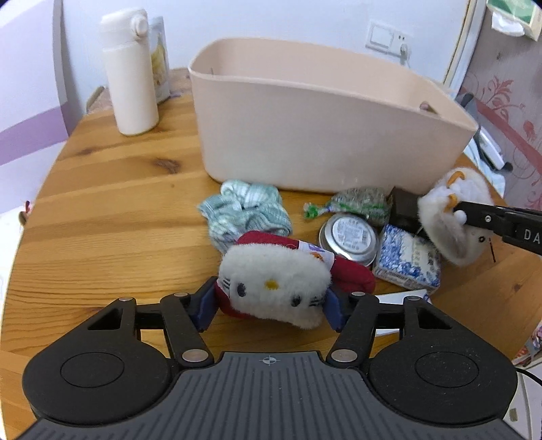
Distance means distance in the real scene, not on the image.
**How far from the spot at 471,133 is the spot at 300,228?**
I'd say 198mm.

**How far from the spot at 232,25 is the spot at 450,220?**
I'd say 582mm.

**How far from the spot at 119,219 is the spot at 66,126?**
I'd say 444mm.

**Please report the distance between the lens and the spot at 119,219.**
Approximately 214mm.

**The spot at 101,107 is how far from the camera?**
Maybe 366mm.

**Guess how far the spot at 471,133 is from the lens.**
Roughly 175mm.

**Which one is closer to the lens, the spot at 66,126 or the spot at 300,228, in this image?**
Going with the spot at 300,228.

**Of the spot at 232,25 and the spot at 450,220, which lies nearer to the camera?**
Looks like the spot at 450,220.

